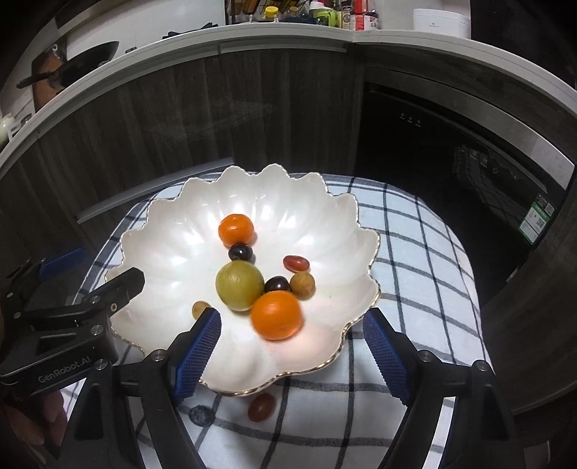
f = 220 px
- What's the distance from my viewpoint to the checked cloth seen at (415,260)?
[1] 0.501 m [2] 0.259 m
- [2]
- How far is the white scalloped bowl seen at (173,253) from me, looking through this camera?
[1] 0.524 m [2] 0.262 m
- [2]
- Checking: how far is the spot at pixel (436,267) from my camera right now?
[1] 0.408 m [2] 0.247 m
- [2]
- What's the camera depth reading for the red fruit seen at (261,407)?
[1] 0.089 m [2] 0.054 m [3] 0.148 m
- [3]
